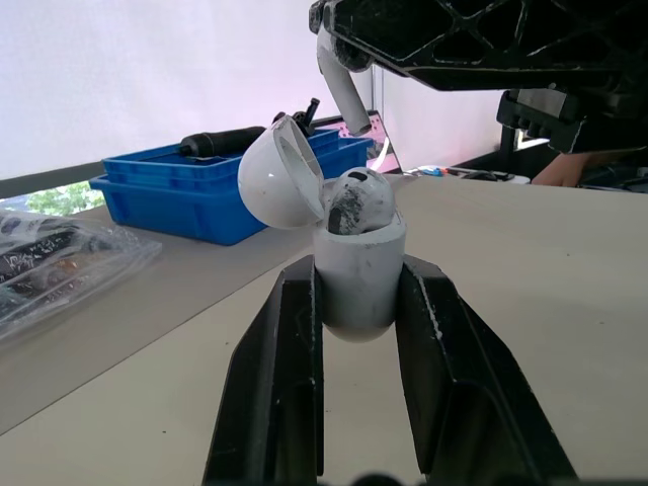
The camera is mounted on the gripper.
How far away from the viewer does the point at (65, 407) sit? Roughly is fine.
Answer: Around 0.21 m
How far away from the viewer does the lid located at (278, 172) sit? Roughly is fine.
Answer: Around 0.07 m
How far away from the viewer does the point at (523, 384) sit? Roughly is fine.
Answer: Around 0.06 m
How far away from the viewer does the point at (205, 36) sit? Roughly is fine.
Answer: Around 0.86 m
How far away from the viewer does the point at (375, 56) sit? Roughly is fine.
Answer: Around 0.08 m
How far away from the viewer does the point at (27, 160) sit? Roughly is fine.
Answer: Around 0.63 m
